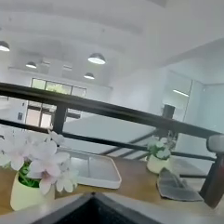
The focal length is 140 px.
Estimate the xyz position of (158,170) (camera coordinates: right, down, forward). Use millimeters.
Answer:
(240, 289, 667)

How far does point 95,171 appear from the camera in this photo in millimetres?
509

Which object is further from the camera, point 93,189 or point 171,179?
point 171,179

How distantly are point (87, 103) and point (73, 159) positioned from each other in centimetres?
33.9

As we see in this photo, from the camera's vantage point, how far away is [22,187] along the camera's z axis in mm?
225

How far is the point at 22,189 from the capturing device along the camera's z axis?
0.224 metres

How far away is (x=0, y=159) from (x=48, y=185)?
0.100 meters

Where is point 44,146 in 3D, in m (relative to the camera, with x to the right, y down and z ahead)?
(-0.116, 0.060, 0.221)

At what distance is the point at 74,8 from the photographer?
10.859 feet

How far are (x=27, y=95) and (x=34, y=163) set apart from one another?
63.6cm

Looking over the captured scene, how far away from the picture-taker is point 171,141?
696mm

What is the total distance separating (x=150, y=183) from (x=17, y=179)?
0.521 meters

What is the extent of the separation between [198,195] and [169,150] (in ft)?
0.816

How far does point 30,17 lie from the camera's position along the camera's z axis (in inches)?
137.08

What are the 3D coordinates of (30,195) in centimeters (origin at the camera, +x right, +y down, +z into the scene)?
(-16.2, 17.0, 22.3)

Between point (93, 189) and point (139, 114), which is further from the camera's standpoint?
point (139, 114)

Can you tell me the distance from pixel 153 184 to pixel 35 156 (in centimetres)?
52.5

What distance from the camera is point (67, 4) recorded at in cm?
317.9

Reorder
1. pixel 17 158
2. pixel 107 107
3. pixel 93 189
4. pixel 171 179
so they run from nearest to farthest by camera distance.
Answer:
1. pixel 17 158
2. pixel 93 189
3. pixel 171 179
4. pixel 107 107

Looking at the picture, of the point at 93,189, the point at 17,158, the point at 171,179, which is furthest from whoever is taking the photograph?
the point at 171,179

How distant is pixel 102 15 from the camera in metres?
3.488

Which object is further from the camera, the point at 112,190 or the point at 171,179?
the point at 171,179

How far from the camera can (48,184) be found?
8.08 inches
